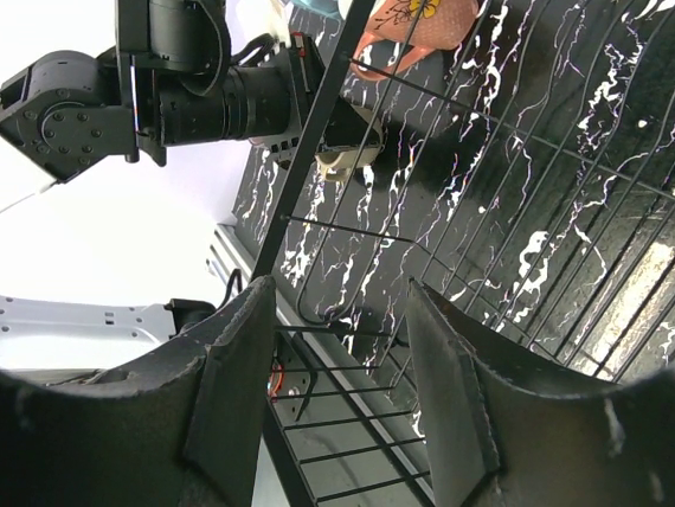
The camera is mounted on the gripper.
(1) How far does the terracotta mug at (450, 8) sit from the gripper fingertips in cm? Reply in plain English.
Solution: The distance separating the terracotta mug at (450, 8) from the fingertips is 31.8 centimetres.
